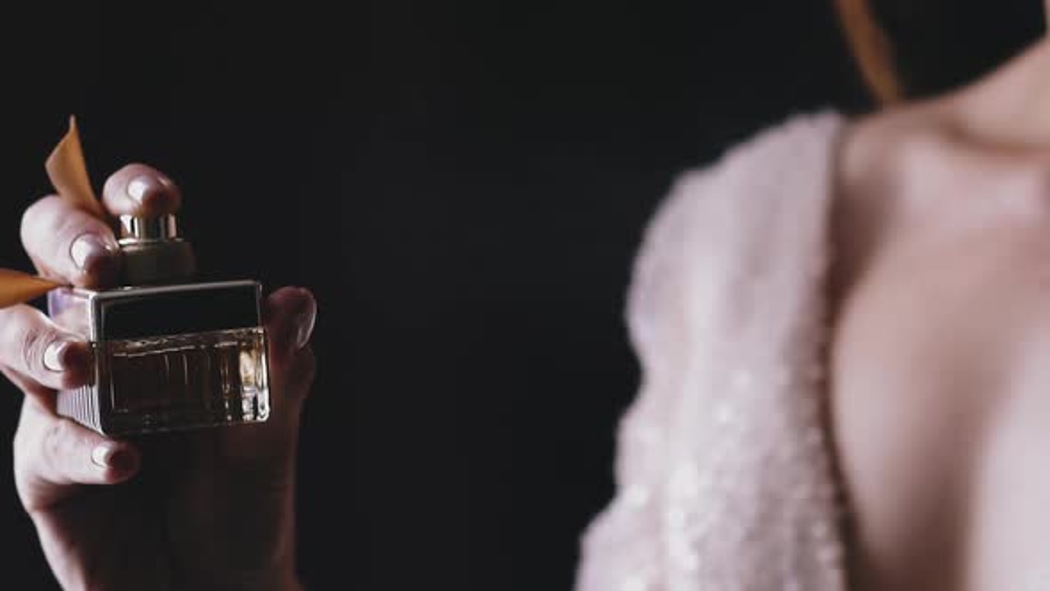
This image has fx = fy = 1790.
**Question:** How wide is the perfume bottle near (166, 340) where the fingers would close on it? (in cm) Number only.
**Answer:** 7

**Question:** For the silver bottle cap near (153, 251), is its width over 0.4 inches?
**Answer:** Yes.

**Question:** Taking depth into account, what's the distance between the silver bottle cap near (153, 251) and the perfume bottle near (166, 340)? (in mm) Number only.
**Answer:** 29

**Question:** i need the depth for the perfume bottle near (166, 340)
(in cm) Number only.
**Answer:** 55

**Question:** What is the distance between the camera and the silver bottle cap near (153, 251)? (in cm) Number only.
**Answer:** 56

